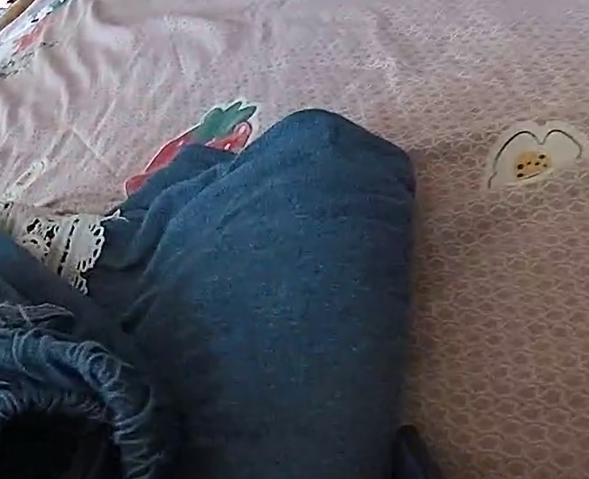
Q1. Find out if the spot at (405,117) is farther than 30 centimetres from the camera
(Y/N)
A1. N

Q2. How far from the camera would you say the spot at (331,289) is? Measure in centimeters. Round it.
A2. 12 centimetres

Q3. The spot at (48,377) — depth? Measure in centimeters. Round it.
A3. 11 centimetres

Q4. How far does the camera sit from the spot at (78,119)? Measure in centimeters. Round it.
A4. 34 centimetres

Q5. the spot at (544,139) or the spot at (57,235) nearer to camera
A5. the spot at (544,139)

Q6. distance from the spot at (544,139) to the spot at (405,117)? Measure in centimeters. Round it.
A6. 5 centimetres

Q7. Less than 7.2 centimetres between the lens and the spot at (196,337)? (Y/N)
A7. N

